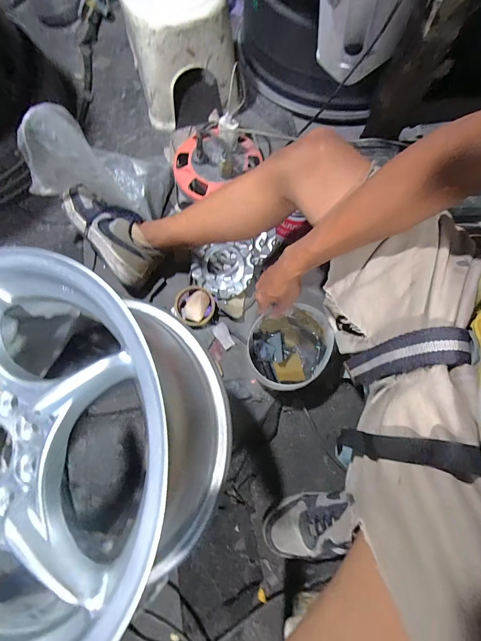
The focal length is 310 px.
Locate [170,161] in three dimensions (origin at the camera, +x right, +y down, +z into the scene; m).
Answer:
(-0.181, -0.408, 0.795)

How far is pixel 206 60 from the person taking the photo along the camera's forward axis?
0.675 m

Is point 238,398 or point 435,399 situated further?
point 238,398

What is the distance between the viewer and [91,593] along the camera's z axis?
0.836 feet

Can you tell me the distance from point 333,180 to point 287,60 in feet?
1.713

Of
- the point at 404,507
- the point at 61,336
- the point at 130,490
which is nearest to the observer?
the point at 404,507

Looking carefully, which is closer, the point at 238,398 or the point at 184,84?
the point at 238,398

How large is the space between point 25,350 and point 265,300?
382 millimetres

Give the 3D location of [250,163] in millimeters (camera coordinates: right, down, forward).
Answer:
(26, -390, 768)

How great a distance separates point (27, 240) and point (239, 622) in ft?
2.897

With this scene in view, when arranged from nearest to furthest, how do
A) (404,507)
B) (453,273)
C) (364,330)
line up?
(404,507) < (453,273) < (364,330)

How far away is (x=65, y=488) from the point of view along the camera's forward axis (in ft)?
1.905

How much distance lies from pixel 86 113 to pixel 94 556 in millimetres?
972

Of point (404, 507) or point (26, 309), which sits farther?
point (26, 309)

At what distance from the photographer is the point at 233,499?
1.889 feet

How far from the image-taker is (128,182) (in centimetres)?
66.7

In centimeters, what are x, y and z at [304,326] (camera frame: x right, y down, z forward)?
(13.0, 1.2, 63.0)

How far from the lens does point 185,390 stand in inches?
15.07

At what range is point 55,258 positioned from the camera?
0.308m

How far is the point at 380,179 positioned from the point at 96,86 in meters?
0.851

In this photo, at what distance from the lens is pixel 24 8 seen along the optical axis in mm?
813

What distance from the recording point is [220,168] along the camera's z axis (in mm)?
648

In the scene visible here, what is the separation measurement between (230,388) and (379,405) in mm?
336
